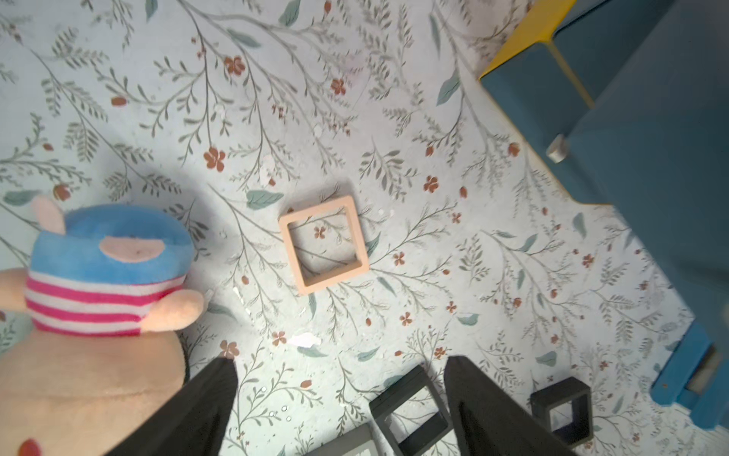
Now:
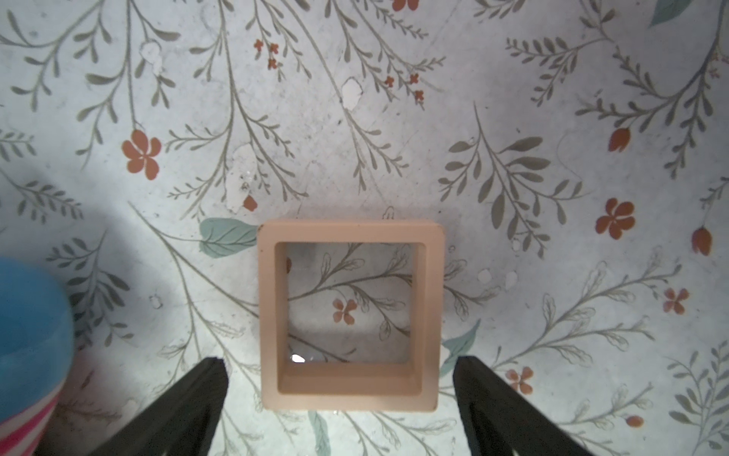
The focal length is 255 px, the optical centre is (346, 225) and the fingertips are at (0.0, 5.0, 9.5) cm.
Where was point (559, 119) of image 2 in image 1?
[406, 142]
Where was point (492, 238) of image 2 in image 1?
[383, 194]
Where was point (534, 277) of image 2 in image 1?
[401, 211]
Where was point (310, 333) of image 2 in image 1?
[303, 244]
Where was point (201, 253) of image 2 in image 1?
[247, 208]
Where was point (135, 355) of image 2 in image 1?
[211, 264]
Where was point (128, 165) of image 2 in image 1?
[207, 164]
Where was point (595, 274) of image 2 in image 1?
[425, 208]
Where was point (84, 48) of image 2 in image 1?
[182, 105]
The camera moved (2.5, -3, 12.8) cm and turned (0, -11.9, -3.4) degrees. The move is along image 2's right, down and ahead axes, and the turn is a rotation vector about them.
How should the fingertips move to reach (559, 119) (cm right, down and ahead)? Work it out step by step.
In image 1: (406, 142)
Lens distortion: small
With the camera's turn undone = (406, 142) rotated by (0, 11.9, 3.4) degrees = (471, 141)
Parallax in x = 471 - 559 = -88 px
Pixels from centre = 471 - 346 = 125 px
Depth = (focal length · move right - pixels from centre · move ahead) / parallax = (255 · 2.5 - 125 · 12.8) / (-88) = (637.5 - 1600) / (-88) = -962.5 / (-88) = 10.9 cm
Right of the camera ≈ 9.2 cm
Down from the camera ≈ -4.3 cm
From the fingertips = (right, down, depth) - fingertips = (9.2, -4.3, 10.9) - (0.0, 5.0, 9.5) = (9.2, -9.3, 1.4) cm
Between the fingers? no
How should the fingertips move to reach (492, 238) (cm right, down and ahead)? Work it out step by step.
In image 1: (383, 194)
Lens distortion: small
With the camera's turn undone = (383, 194) rotated by (0, 11.9, 3.4) degrees = (441, 196)
Parallax in x = 441 - 492 = -51 px
Pixels from centre = 441 - 346 = 95 px
Depth = (focal length · move right - pixels from centre · move ahead) / parallax = (255 · 2.5 - 95 · 12.8) / (-51) = (637.5 - 1216) / (-51) = -578.5 / (-51) = 11.3 cm
Right of the camera = (x - centre x) · depth / focal length = (492 - 346) · 11.3 / 255 = 6.5 cm
Down from the camera = (y - centre y) · depth / focal length = (238 - 225) · 11.3 / 255 = 0.6 cm
From the fingertips = (right, down, depth) - fingertips = (6.5, 0.6, 11.3) - (0.0, 5.0, 9.5) = (6.5, -4.4, 1.8) cm
Between the fingers? no
